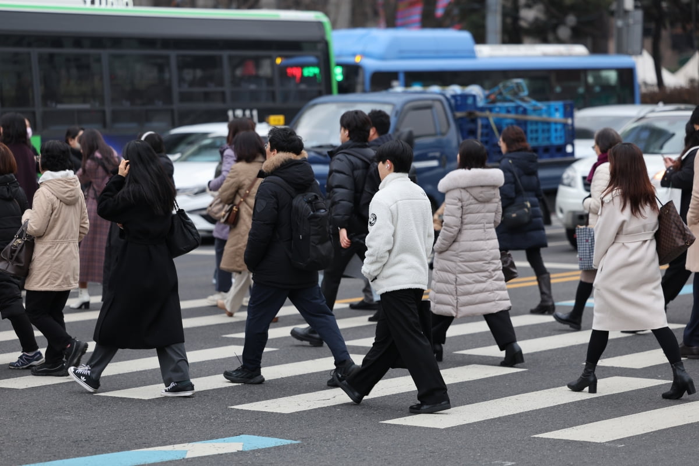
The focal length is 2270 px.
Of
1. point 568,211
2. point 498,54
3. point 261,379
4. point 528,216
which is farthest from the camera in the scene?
point 498,54

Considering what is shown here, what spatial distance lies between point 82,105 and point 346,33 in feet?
46.4

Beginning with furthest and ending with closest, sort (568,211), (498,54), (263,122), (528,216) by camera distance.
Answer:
(498,54), (263,122), (568,211), (528,216)

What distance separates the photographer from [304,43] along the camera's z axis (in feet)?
136

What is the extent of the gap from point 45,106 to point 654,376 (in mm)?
19922

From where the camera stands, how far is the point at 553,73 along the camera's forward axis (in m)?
51.0

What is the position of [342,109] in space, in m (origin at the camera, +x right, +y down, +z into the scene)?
(-0.09, -1.63, 30.02)

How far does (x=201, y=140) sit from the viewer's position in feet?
113

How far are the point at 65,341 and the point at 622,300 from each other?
3.90 metres

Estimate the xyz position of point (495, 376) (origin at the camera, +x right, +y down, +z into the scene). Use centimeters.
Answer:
(98, 97, 1528)

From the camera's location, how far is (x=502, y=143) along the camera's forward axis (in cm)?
2053

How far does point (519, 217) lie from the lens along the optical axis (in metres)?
20.0

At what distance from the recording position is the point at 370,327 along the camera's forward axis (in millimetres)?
19656

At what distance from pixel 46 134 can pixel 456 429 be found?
2205cm

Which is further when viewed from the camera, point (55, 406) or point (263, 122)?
point (263, 122)

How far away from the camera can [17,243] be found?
49.4ft

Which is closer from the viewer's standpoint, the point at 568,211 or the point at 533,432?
the point at 533,432

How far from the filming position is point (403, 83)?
45812mm

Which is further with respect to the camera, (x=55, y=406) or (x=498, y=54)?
(x=498, y=54)

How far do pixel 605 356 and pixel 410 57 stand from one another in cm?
3043

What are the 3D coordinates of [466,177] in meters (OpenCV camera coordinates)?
(0.83, -0.39, 16.05)

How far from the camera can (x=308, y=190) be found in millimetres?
14594

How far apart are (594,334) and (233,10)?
26479 millimetres
